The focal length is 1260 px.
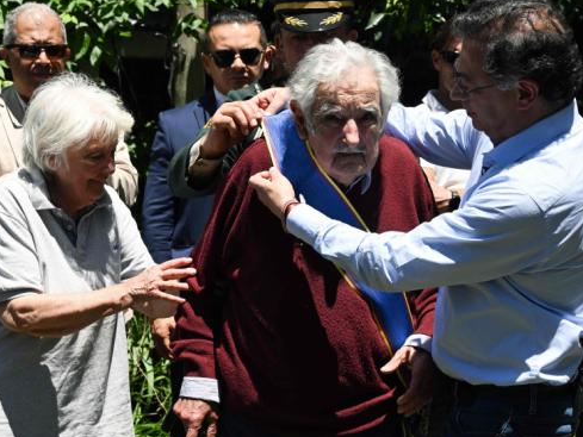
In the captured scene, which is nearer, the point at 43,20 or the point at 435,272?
the point at 435,272

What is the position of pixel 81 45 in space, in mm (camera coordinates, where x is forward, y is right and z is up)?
(6550, -1094, 902)

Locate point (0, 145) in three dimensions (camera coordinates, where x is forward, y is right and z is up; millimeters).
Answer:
(4890, -1134, 284)

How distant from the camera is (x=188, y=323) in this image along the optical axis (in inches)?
148

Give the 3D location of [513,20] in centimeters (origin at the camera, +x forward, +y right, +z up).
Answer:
(329, 58, 52)

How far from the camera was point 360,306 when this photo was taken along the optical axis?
3.60 metres

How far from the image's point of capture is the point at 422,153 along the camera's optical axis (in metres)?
3.98

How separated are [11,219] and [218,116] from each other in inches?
27.0

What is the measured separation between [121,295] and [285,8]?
1.66 meters

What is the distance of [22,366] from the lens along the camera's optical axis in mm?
3771

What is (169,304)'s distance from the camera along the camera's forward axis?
3.69 m

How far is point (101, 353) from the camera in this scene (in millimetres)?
3912

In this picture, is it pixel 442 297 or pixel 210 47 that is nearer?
pixel 442 297

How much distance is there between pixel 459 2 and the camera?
7.04 metres

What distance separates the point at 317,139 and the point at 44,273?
922 millimetres

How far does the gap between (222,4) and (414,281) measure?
3977mm

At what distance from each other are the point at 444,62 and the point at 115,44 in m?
2.26

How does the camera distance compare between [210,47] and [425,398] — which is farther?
[210,47]

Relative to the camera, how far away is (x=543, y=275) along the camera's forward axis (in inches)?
131

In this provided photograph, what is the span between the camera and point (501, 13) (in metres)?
3.31

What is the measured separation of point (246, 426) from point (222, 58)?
1.97m
